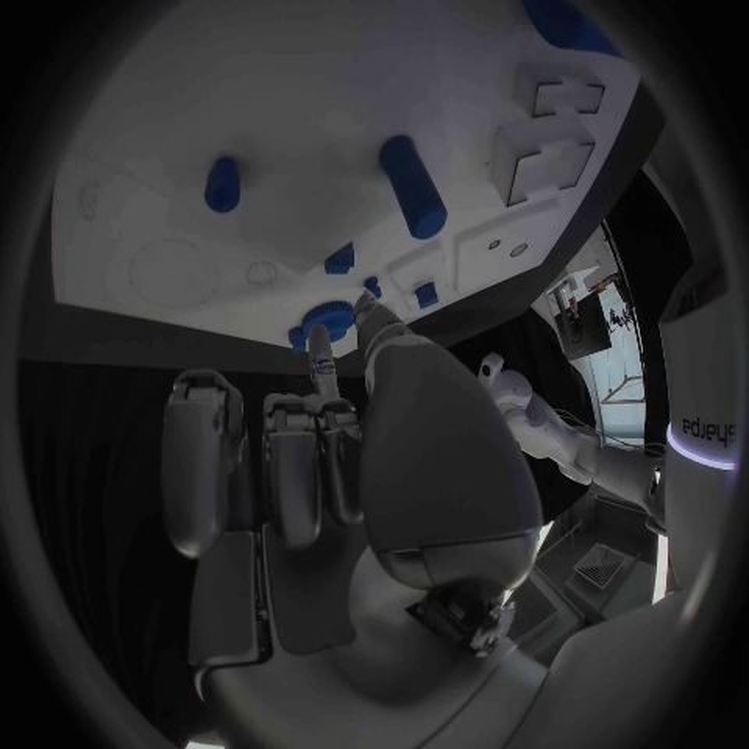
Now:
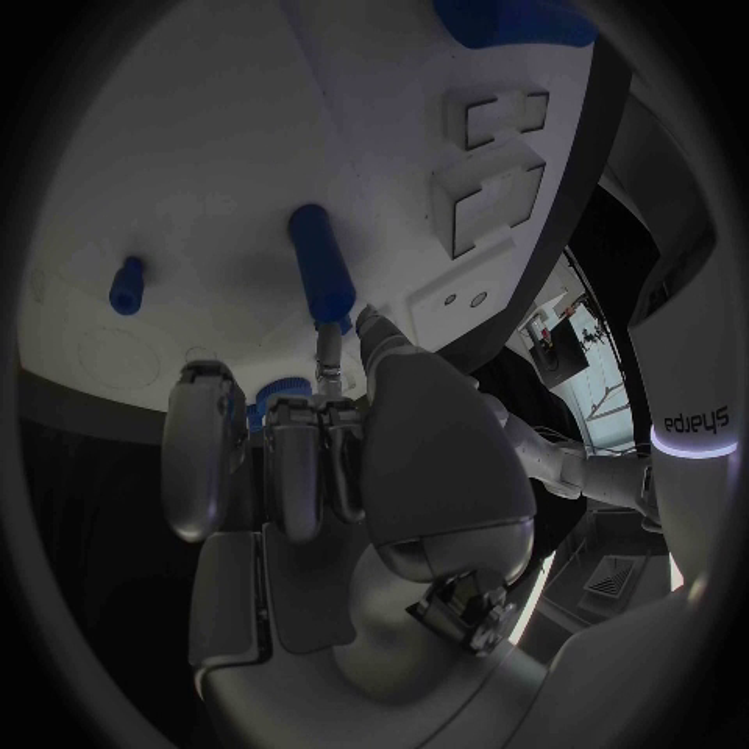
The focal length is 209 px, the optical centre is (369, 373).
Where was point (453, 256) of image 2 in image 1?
[507, 204]
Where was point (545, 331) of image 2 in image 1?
[572, 301]
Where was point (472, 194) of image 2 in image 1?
[532, 154]
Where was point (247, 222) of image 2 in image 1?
[346, 139]
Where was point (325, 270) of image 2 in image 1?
[424, 192]
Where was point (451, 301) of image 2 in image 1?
[495, 247]
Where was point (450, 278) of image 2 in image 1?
[498, 224]
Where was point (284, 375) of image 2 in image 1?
[333, 298]
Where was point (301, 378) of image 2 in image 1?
[348, 303]
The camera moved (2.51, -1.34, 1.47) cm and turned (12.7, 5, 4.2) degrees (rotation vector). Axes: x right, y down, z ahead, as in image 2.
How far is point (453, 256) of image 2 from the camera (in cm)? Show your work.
Same point in image 1: (507, 204)
Lens distortion: too large to triangulate
Estimated depth: about 11.7 cm
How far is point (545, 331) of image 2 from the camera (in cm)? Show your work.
Same point in image 1: (572, 301)
Lens distortion: too large to triangulate
Estimated depth: about 137.4 cm
